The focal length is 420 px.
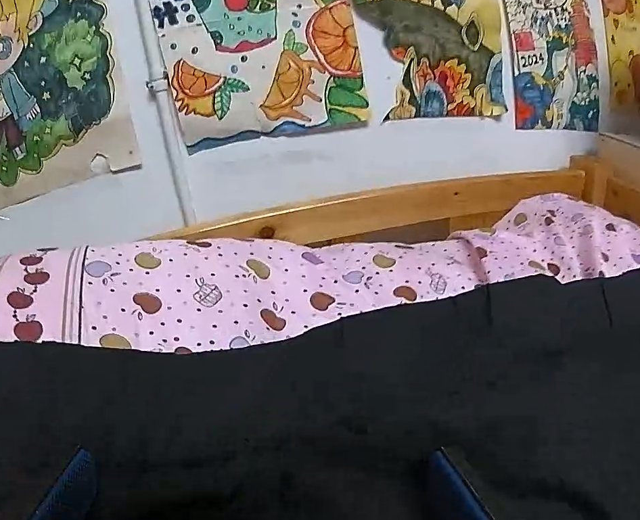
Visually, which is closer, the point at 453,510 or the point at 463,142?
the point at 453,510

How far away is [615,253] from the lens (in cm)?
37.0

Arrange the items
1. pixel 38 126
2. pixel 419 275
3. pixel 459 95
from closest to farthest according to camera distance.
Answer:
pixel 419 275 < pixel 38 126 < pixel 459 95

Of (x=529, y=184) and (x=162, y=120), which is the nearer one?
(x=162, y=120)

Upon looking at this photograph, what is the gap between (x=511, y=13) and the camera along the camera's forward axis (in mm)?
562

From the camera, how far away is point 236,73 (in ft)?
1.637

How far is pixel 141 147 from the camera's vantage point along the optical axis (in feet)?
1.636

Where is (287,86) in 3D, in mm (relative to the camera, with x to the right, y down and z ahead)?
(-36, -232, 523)

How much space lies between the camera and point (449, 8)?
0.534 m

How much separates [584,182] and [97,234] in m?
0.801

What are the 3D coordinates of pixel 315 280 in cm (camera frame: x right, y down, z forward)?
(-0.3, 1.7, 33.2)

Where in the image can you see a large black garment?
(369,391)

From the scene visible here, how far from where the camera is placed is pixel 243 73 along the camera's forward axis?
1.646 feet

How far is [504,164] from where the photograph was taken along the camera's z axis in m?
0.661

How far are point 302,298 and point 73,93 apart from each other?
16.03 inches

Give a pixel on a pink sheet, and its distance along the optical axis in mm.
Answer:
[239, 285], 304 mm

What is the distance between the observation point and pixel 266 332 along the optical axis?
28.1 cm

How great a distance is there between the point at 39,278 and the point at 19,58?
38.0 cm

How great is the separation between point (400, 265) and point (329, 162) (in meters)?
0.265
